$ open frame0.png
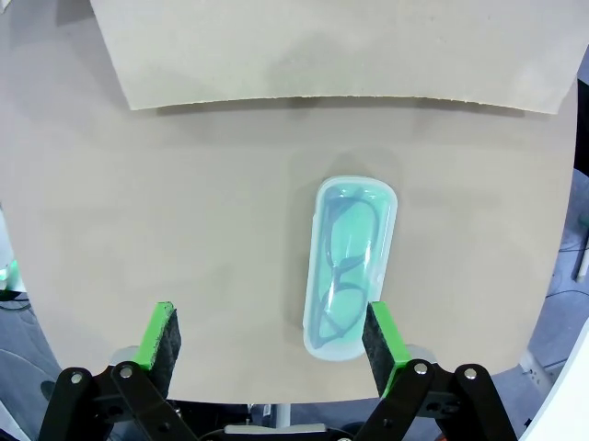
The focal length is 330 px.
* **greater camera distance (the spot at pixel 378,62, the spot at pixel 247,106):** the spot at pixel 247,106
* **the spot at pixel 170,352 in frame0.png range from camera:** 11.7 cm
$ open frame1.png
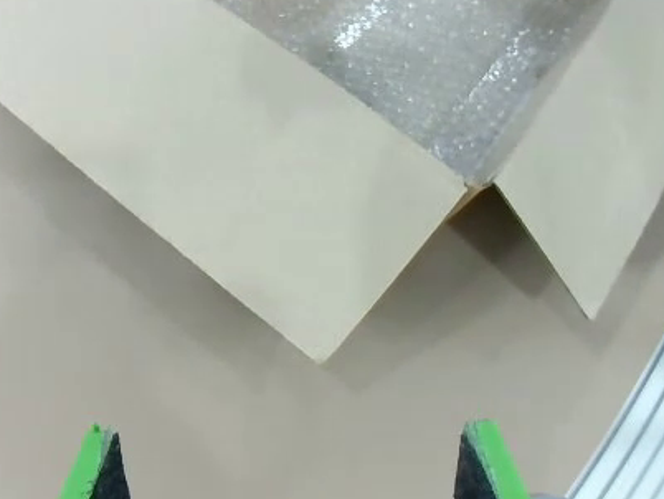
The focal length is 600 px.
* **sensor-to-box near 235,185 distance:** 32.5 cm
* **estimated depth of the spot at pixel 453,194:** 30.5 cm
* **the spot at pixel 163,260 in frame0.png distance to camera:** 27.5 cm
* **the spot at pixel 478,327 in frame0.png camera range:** 30.5 cm
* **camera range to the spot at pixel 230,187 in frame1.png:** 32.6 cm
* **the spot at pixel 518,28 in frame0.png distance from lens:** 15.1 cm
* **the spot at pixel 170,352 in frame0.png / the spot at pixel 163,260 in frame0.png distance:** 17.3 cm
